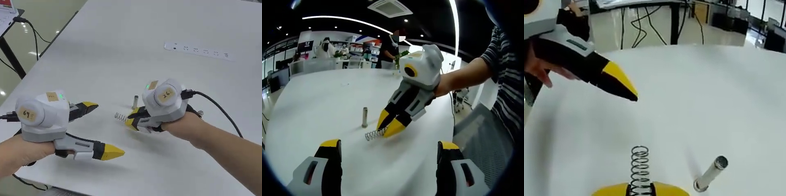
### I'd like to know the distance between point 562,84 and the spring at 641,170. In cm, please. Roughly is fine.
25cm

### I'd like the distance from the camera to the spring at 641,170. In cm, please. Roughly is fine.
16cm

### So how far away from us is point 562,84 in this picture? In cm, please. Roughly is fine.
29cm

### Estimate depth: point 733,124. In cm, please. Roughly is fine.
22cm

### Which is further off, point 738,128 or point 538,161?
Point 738,128

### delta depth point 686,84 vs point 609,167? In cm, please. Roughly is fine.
14cm

